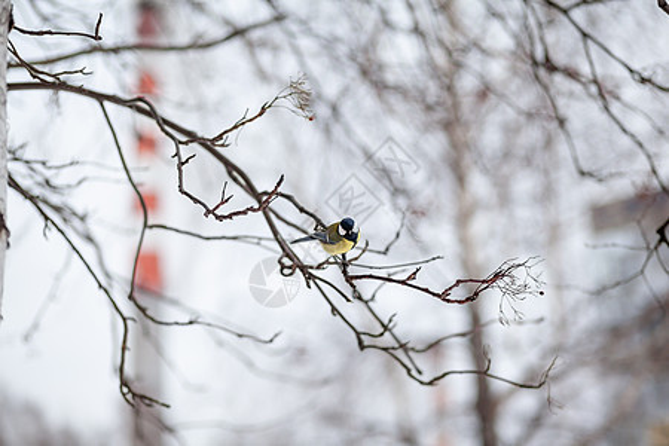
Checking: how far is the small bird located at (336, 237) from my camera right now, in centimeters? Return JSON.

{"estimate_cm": 169}

